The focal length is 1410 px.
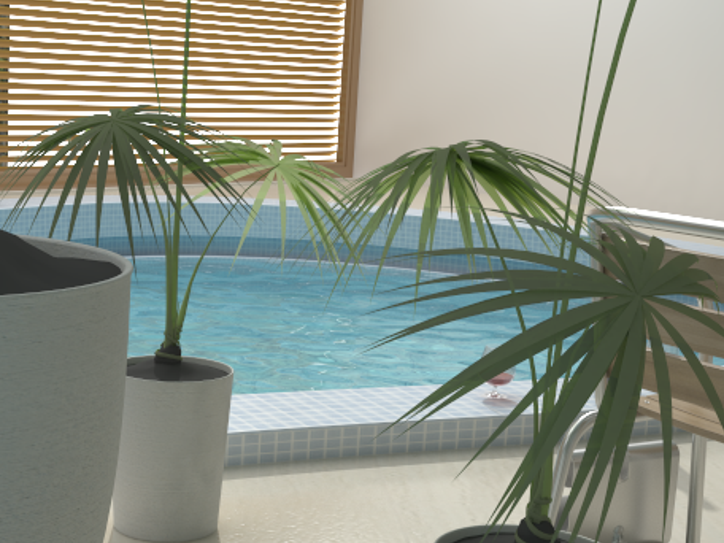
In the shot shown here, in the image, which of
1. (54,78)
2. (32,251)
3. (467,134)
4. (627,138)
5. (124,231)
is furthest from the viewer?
(467,134)

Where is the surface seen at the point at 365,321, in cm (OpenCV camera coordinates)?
(2, 24, 670)

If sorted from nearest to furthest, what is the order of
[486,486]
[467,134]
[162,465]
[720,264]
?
1. [720,264]
2. [162,465]
3. [486,486]
4. [467,134]

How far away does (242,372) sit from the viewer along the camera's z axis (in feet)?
17.8

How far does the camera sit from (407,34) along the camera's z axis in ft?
37.9

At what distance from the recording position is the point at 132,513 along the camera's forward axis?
2712 millimetres

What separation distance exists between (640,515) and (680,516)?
0.32 meters

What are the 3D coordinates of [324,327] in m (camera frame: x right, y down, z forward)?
(-0.17, 0.26, 6.47)

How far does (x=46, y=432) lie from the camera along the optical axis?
1708mm

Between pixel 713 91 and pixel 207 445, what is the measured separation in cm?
790

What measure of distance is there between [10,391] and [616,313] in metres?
0.72

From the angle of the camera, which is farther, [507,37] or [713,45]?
[507,37]

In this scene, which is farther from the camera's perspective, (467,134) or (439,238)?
(467,134)

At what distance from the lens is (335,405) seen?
11.7ft

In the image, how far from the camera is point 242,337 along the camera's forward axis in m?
6.12

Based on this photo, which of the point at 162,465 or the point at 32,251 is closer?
the point at 32,251

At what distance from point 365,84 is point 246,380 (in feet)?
22.5

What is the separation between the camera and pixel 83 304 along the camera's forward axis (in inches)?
68.2

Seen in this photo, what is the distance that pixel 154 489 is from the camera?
106 inches

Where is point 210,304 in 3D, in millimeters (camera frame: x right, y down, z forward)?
(-748, 161, 6911)

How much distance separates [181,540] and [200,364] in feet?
1.21

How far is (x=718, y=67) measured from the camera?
9.91 meters

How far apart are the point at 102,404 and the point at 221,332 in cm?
440
